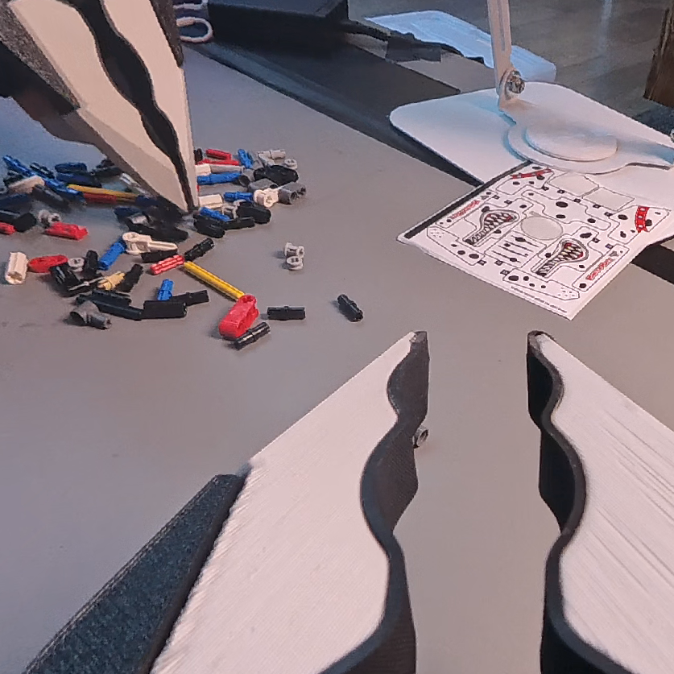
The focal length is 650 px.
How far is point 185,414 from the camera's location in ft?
0.859

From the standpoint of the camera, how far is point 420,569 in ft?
0.648

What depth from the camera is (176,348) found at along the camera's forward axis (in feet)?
0.963

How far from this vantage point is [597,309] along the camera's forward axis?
299 mm

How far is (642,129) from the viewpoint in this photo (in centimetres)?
45.1

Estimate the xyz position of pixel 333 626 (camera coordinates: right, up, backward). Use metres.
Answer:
(0.000, -0.032, -0.071)

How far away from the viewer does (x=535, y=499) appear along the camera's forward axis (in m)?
0.214

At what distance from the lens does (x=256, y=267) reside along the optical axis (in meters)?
0.339

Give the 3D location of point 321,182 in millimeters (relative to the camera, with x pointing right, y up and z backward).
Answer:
(-3, 89, -409)

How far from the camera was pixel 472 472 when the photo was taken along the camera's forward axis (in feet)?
0.744

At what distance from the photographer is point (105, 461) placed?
24.6 cm

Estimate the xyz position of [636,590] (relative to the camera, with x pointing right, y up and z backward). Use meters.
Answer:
(0.035, -0.030, -0.068)
